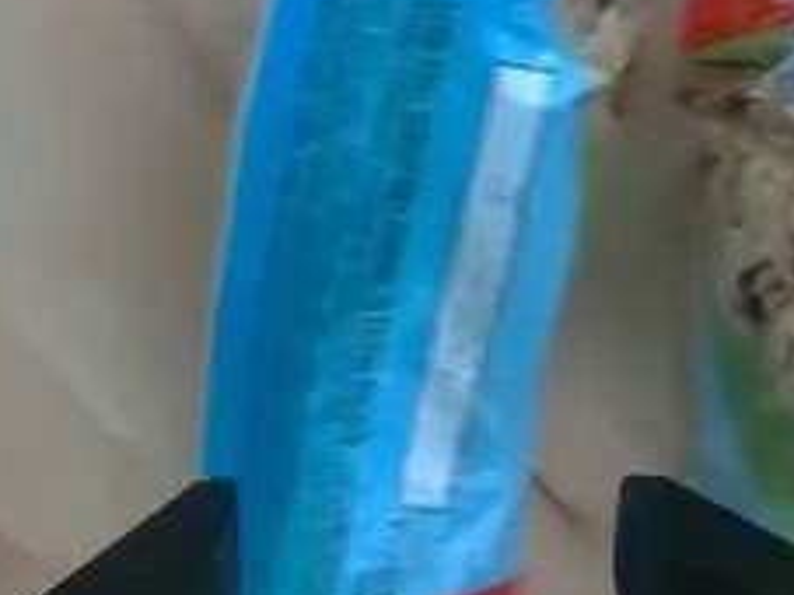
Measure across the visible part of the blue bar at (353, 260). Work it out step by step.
Actual size ≈ 3.1 cm
Endpoints: (224, 229), (553, 310)
Size in pixels = √((553 − 224)² + (310 − 229)²) = 339 px
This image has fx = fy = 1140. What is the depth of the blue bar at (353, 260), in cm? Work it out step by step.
Distance = focal length × actual size / size in pixels = 1140 × 3.1 / 339 = 10.4 cm
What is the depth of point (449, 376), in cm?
10.4
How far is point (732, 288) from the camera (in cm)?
10.8
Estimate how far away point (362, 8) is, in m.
0.097
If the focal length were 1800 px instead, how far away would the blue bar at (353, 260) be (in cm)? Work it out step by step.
Distance = focal length × actual size / size in pixels = 1800 × 3.1 / 339 = 16.5 cm
